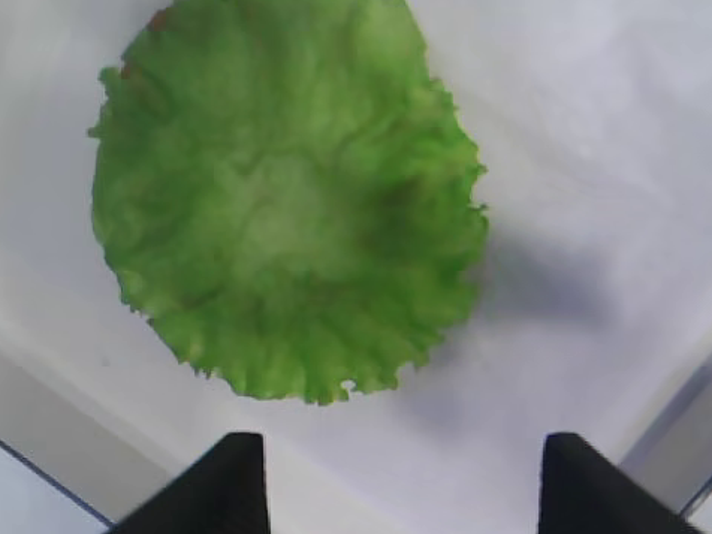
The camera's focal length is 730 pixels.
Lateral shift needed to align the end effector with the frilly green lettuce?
31 mm to the left
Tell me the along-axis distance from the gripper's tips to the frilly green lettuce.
90 mm
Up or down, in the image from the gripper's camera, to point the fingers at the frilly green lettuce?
Up
